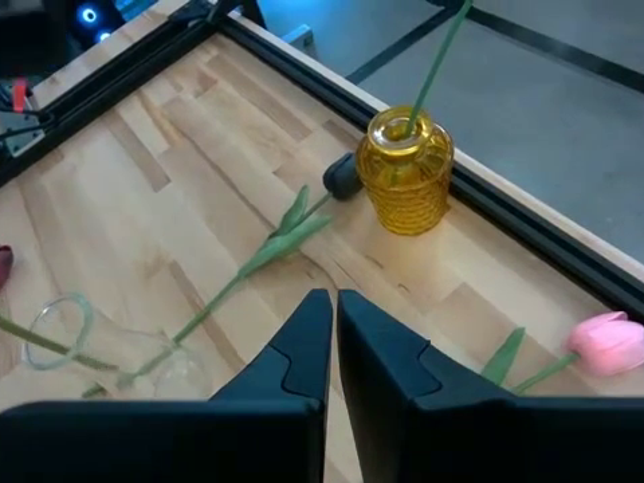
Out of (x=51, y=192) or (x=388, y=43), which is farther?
(x=388, y=43)

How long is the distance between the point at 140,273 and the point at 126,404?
16.87 inches

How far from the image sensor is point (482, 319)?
0.33 m

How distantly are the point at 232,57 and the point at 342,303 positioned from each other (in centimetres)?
56.2

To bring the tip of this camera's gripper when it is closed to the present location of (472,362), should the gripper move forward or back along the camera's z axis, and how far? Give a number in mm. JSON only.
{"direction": "forward", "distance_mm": 205}

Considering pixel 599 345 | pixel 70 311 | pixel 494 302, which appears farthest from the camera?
pixel 70 311

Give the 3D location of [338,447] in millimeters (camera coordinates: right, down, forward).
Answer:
(11, 145, 307)

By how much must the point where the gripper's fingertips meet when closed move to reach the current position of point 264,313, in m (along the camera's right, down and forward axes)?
(-0.054, 0.044, 0.264)

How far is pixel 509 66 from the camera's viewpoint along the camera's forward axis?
1586mm

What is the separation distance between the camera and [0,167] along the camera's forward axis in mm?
552

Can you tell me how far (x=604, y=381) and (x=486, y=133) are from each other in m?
1.30

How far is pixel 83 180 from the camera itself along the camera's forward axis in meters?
0.53

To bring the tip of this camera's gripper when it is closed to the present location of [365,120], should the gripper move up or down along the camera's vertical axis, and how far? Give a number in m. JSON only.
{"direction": "up", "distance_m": 0.140}

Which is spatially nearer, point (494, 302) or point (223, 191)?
point (494, 302)

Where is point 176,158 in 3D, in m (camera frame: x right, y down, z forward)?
(-0.171, -0.097, 0.502)

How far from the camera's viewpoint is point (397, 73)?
1700 millimetres

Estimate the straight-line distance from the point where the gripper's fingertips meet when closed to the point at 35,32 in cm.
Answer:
19.4

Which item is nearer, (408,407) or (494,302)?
(408,407)

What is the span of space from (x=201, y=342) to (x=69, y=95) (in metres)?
0.45

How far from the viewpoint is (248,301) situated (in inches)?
15.09

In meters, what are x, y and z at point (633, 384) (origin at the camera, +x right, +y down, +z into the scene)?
(0.197, 0.091, 0.285)

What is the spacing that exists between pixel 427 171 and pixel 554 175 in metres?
1.20

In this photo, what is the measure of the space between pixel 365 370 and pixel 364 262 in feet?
0.97

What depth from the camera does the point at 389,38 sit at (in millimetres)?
1822

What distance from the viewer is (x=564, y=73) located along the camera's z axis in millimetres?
1510

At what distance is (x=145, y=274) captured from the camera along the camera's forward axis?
42.7 cm

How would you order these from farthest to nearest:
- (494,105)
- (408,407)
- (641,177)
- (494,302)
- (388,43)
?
(388,43) > (494,105) > (641,177) > (494,302) > (408,407)
